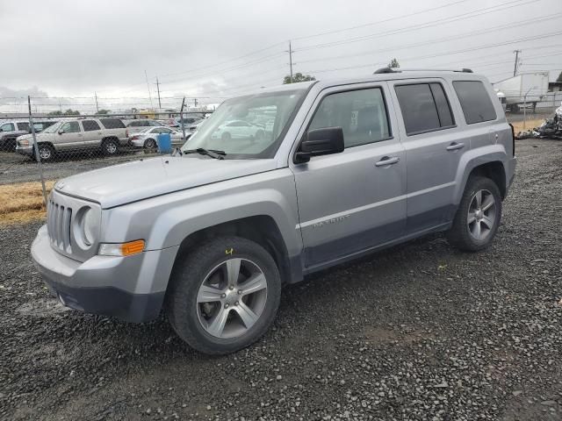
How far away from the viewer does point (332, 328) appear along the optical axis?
132 inches

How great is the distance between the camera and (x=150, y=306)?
2.70m

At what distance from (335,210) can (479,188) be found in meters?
2.03

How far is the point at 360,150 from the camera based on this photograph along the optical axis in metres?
3.64

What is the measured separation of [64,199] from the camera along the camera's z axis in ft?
9.83

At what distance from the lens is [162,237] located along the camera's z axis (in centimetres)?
265

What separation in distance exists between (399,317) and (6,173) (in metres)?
15.7

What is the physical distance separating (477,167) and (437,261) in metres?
1.10

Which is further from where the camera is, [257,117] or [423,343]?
[257,117]

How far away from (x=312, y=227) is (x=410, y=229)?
1201mm

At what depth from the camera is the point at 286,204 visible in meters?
3.15

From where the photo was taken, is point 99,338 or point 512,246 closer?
point 99,338

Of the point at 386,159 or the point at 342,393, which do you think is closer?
the point at 342,393

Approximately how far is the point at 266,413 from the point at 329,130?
6.14ft

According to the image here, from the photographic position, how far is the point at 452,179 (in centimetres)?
426

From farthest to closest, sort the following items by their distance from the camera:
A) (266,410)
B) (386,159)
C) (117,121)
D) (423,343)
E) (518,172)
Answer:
(117,121) > (518,172) > (386,159) > (423,343) > (266,410)

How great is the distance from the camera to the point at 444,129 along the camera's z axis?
168 inches

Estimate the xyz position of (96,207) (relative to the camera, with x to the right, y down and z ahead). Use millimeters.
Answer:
(-1130, -19, 2666)

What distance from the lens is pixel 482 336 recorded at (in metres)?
3.11

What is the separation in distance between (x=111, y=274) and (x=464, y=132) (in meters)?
3.57

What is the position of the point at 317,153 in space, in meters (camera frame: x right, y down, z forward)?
(0.27, -0.42, 3.20)

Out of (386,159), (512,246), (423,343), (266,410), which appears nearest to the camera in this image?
(266,410)

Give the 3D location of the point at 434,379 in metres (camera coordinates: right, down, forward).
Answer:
(0.94, 1.04, 2.67)
